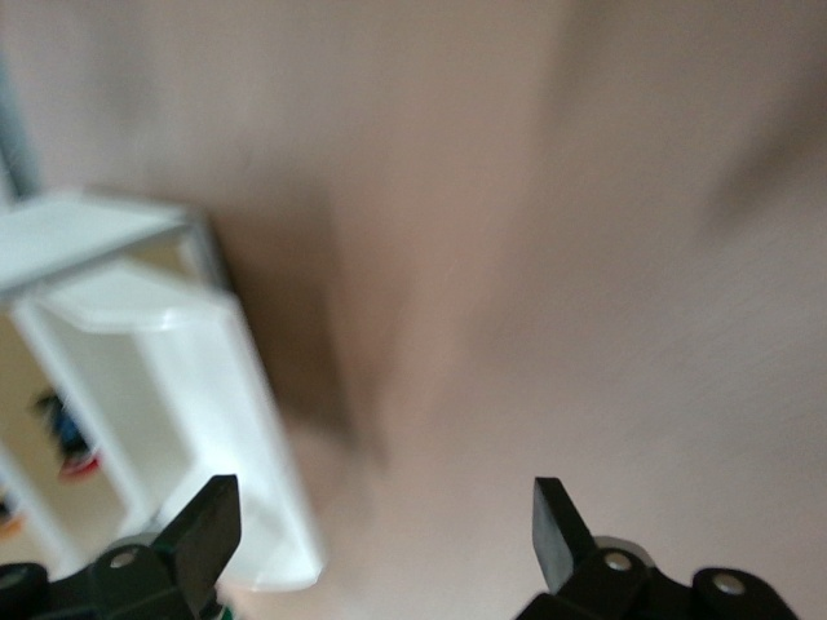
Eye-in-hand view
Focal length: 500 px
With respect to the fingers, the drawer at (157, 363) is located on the left.
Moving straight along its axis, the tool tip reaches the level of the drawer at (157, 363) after thirty centimetres.
